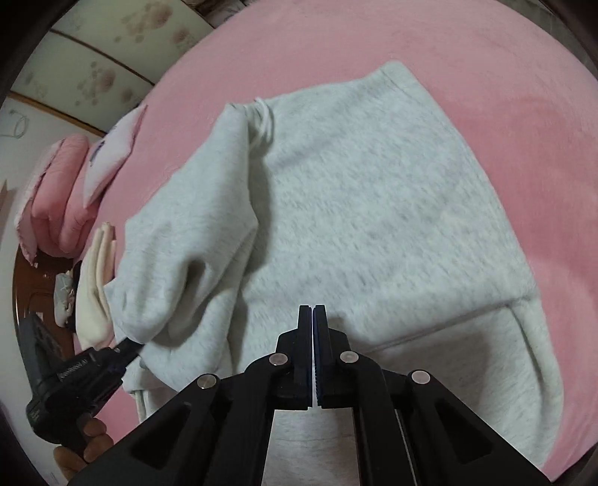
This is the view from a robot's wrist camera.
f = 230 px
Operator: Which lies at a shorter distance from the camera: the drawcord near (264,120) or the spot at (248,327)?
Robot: the spot at (248,327)
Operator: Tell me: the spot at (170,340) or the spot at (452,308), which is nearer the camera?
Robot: the spot at (452,308)
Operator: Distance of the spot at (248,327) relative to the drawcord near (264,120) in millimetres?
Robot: approximately 190 mm
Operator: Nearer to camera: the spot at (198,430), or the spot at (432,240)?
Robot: the spot at (198,430)
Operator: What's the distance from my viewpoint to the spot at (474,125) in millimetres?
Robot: approximately 135 mm
